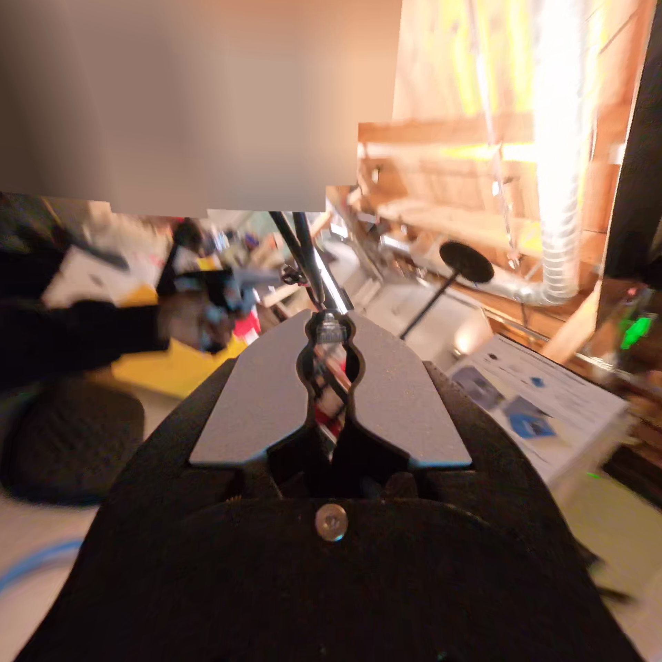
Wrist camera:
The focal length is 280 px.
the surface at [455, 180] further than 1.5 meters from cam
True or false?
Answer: true
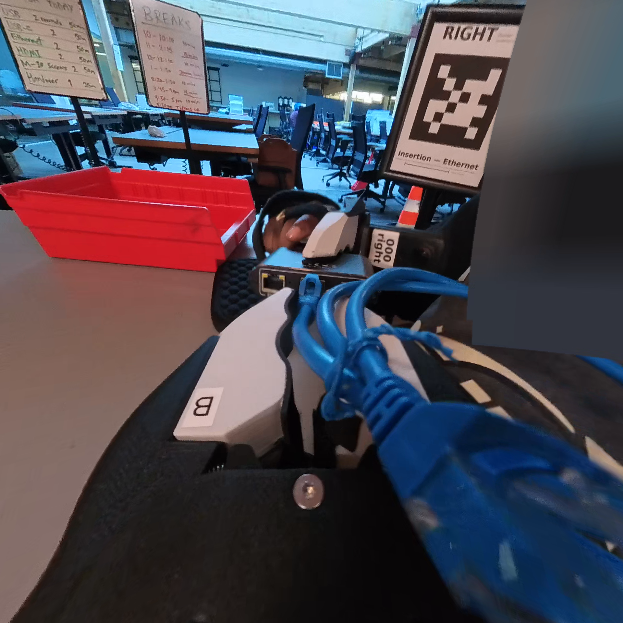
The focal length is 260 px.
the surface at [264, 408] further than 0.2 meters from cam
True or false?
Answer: false
